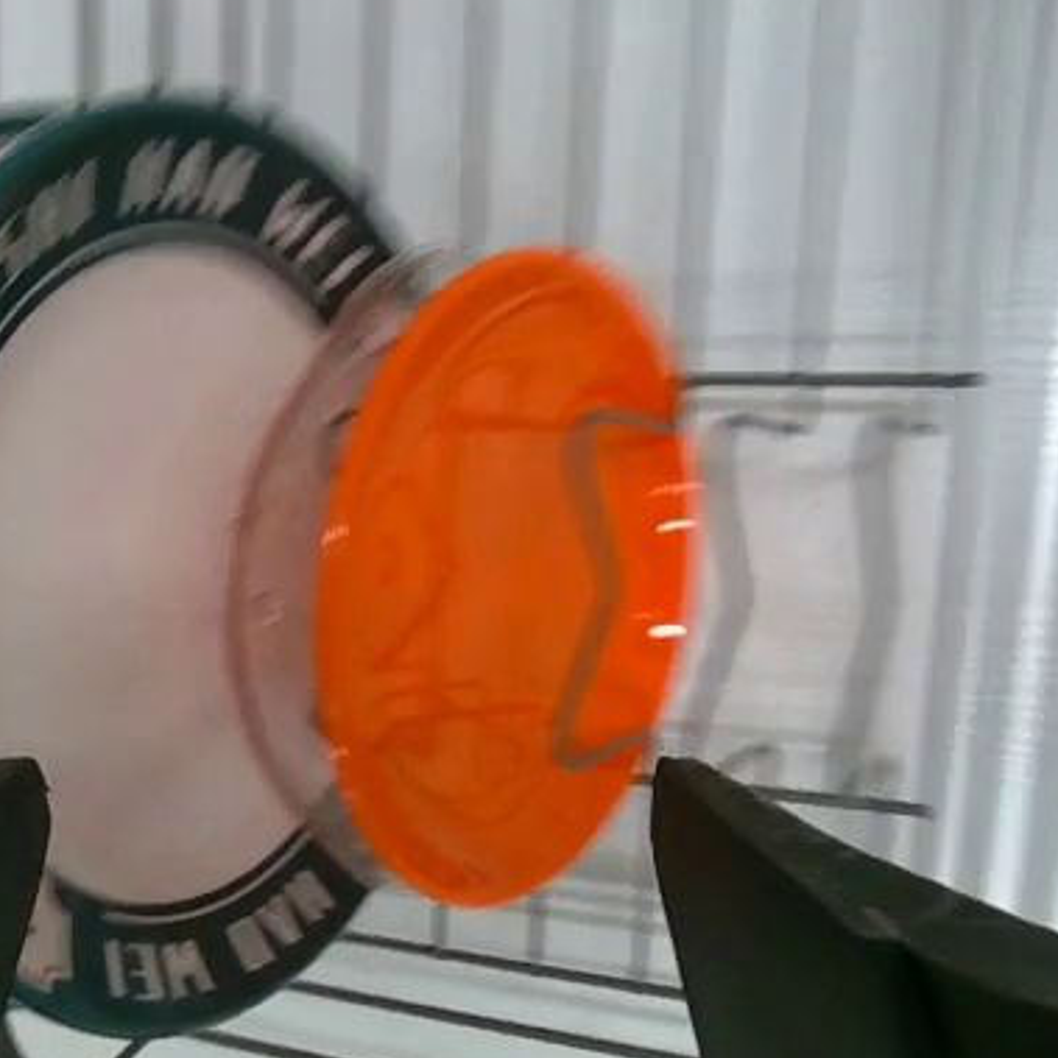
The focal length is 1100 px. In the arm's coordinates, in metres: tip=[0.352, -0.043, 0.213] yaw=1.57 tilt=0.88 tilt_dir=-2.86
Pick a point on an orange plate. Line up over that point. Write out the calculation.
Orange plate: pixel (459, 607)
Where the gripper would land: (488, 714)
Error right in the image ≈ -0.005 m
Error up in the image ≈ 0.022 m
Image right, in the arm's axes = (cos(yaw), sin(yaw)) = (cos(1.57), sin(1.57)) = (0.001, 1.000)
Image up, in the arm's axes = (-sin(yaw), cos(yaw)) = (-1.000, 0.001)
Move = error right × image right + error up × image up = -0.005 × (0.001, 1.000) + 0.022 × (-1.000, 0.001) = (-0.022, -0.005) m
Goal = tip + move = (0.352, -0.043) + (-0.022, -0.005) = (0.330, -0.048) m
Length of the move = √((-0.022)² + (-0.005)²) = 0.023 m
Already lined up (within 0.02 m)? 0.023 ≥ 0.02, so no
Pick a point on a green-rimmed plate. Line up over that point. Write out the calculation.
Green-rimmed plate: pixel (104, 325)
Where the gripper would land: (488, 714)
Error right in the image ≈ -0.068 m
Error up in the image ≈ 0.079 m
Image right, in the arm's axes = (cos(yaw), sin(yaw)) = (cos(1.57), sin(1.57)) = (0.001, 1.000)
Image up, in the arm's axes = (-sin(yaw), cos(yaw)) = (-1.000, 0.001)
Move = error right × image right + error up × image up = -0.068 × (0.001, 1.000) + 0.079 × (-1.000, 0.001) = (-0.079, -0.068) m
Goal = tip + move = (0.352, -0.043) + (-0.079, -0.068) = (0.273, -0.111) m
Length of the move = √((-0.079)² + (-0.068)²) = 0.104 m
Already lined up (within 0.02 m)? 0.104 ≥ 0.02, so no
